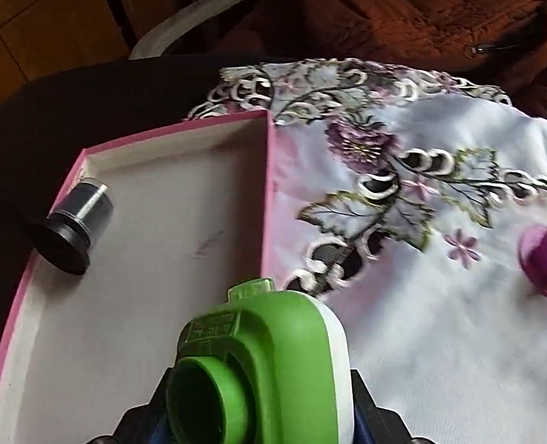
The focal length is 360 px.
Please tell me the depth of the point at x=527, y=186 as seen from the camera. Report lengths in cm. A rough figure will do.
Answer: Approx. 24 centimeters
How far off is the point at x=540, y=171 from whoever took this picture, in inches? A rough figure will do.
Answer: Approx. 10 inches
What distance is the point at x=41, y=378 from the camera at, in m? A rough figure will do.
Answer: Approx. 0.20 meters
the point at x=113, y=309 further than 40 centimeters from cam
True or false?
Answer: False
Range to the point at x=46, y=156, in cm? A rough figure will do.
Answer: Approx. 40 centimeters
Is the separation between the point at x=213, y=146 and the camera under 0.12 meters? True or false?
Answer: False
